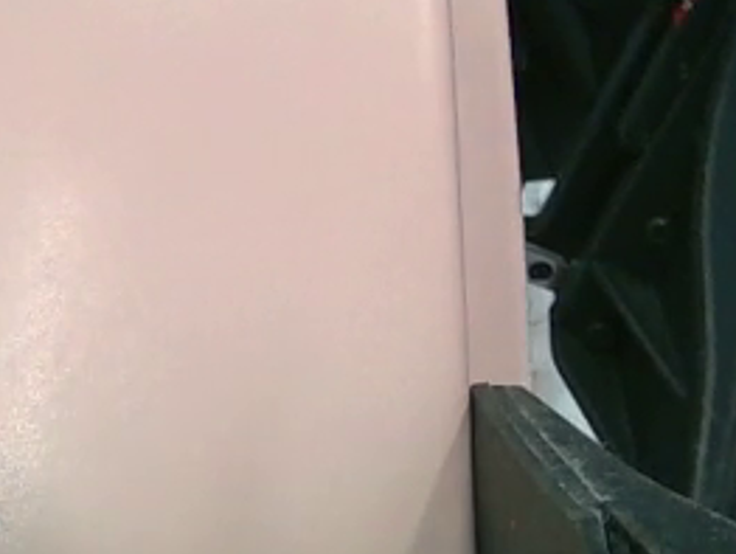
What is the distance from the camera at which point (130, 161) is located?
137 millimetres

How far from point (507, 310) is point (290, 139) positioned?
0.136 ft

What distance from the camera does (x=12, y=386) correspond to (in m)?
0.127

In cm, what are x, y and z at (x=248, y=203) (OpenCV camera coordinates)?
(-1.5, -0.9, 14.0)

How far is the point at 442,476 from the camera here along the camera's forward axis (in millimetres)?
137

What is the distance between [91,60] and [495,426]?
0.068 m

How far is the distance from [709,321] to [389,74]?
10.8cm

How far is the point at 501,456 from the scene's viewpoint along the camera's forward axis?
0.124 metres

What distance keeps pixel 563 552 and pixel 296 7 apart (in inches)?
3.25

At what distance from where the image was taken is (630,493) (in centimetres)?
10.5

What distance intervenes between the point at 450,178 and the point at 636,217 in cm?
12.0

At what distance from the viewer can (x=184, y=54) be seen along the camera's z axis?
144mm

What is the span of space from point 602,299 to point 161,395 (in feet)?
0.520

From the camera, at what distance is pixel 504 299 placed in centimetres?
16.1

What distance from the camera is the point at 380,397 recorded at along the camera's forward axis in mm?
138

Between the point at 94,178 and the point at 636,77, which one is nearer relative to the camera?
the point at 94,178

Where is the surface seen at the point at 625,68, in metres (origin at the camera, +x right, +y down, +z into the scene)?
(0.059, -0.048, 0.262)

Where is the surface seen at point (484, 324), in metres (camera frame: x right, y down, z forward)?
(0.016, 0.007, 0.158)

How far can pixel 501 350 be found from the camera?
0.521 ft

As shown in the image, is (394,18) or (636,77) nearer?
(394,18)
